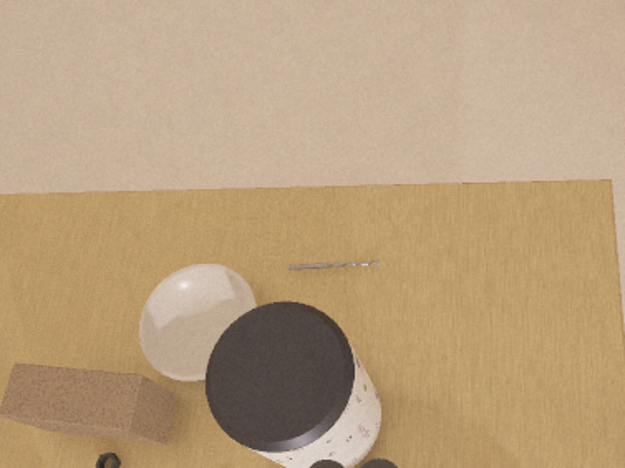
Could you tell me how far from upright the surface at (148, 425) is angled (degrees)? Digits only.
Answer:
0
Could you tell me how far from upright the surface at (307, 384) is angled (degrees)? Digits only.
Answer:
90
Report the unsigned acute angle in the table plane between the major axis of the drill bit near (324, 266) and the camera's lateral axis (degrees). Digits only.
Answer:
2
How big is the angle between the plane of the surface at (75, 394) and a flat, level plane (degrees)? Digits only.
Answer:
0
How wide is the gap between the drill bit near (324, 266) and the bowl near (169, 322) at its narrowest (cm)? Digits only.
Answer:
3
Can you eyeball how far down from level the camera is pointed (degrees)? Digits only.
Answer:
61
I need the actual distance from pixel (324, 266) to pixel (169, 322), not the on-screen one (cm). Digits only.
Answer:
11
